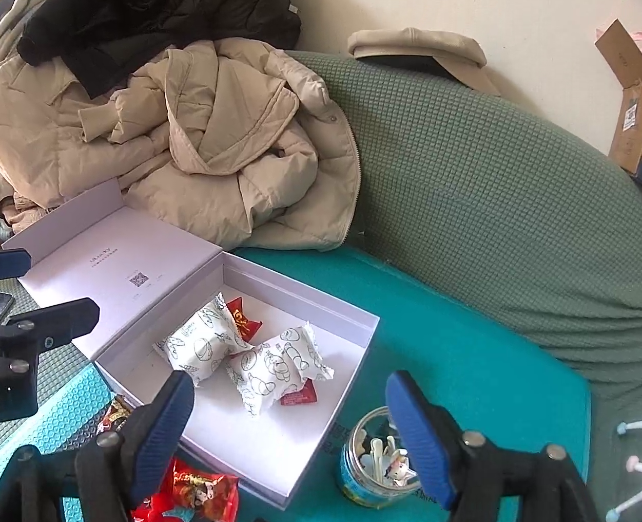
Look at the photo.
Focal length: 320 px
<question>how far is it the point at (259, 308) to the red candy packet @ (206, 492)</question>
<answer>9.5 in</answer>
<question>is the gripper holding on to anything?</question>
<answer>no, there's nothing gripped between its jaws.</answer>
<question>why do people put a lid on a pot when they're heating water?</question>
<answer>a lid traps the heat and steam, so the water boils faster.</answer>
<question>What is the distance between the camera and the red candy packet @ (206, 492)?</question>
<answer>7.5 in</answer>
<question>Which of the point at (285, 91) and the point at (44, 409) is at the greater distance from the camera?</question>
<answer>the point at (285, 91)</answer>
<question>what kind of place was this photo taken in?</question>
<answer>it looks like a green textured couch with a flat teal surface in front of its backrest.</answer>
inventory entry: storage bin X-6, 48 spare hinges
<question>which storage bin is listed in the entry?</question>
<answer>the entry lists storage bin X-6.</answer>
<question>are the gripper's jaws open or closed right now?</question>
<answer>they're open</answer>
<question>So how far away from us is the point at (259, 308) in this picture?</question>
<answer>15.7 in</answer>
